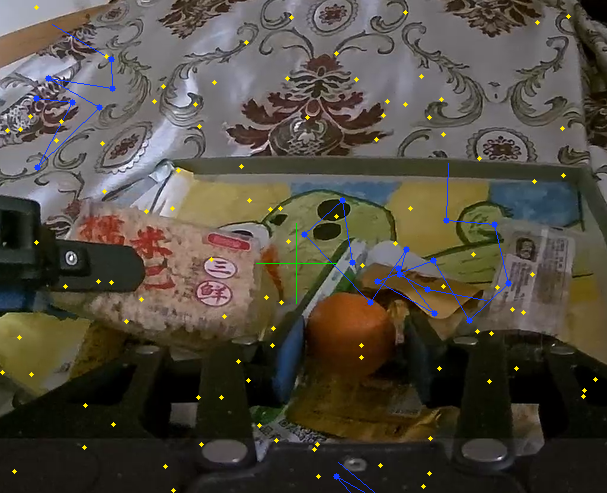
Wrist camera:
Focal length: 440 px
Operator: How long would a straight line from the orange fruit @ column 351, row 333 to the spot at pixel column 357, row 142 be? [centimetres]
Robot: ~32.2 centimetres.
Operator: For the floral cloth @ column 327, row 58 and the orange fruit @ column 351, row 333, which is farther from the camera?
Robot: The floral cloth.
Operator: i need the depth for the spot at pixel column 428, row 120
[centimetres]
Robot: ~41.9 centimetres.
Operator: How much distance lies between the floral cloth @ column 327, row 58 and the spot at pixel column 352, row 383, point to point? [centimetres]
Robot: ~41.5 centimetres.
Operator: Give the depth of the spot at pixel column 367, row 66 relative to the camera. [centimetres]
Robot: ~46.9 centimetres.
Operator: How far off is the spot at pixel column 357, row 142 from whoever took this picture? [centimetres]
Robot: ~42.5 centimetres.
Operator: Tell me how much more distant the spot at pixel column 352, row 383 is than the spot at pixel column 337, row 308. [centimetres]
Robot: ~3.7 centimetres.
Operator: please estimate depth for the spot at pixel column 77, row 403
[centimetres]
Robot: ~6.9 centimetres.
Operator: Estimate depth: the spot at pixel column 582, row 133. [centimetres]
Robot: ~32.7 centimetres.
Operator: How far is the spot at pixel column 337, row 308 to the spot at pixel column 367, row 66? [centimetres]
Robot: ~40.4 centimetres.
